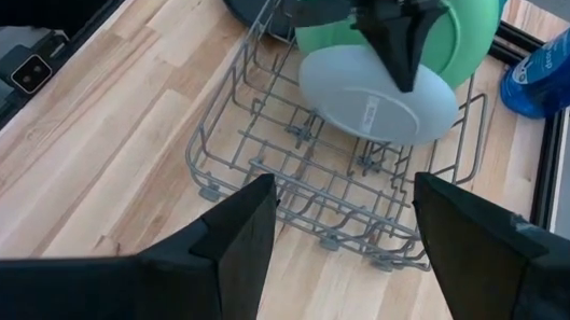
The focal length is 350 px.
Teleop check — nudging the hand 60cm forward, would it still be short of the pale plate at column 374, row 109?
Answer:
no
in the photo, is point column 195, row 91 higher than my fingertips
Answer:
yes
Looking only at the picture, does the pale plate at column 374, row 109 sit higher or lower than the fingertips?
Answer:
higher
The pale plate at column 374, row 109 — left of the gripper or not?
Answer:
no
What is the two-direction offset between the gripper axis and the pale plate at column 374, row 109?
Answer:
right by 5.7cm, down by 5.6cm
